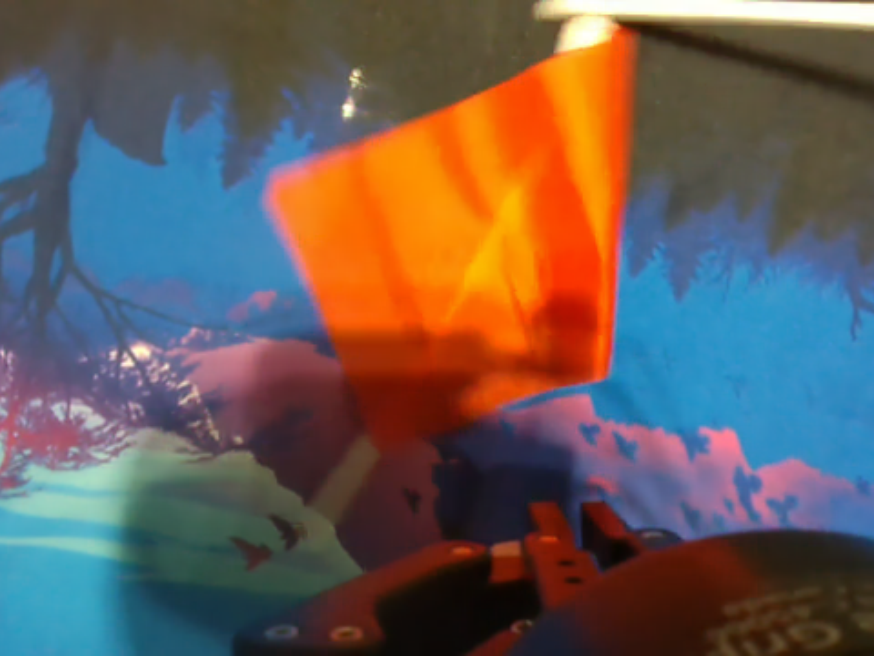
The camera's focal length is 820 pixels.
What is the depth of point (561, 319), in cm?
39.3
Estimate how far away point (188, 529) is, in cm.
38.9
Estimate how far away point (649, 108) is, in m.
0.383
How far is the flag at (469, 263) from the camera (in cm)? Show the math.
True span: about 15.2 cm
Opposite edges: (327, 324), (625, 197)
Span in the image = sqrt((625 - 327)^2 + (324 - 197)^2) = 324 px
Depth = focal length * true span / span in the image = 820 * 15.2 / 324 = 38.5 cm
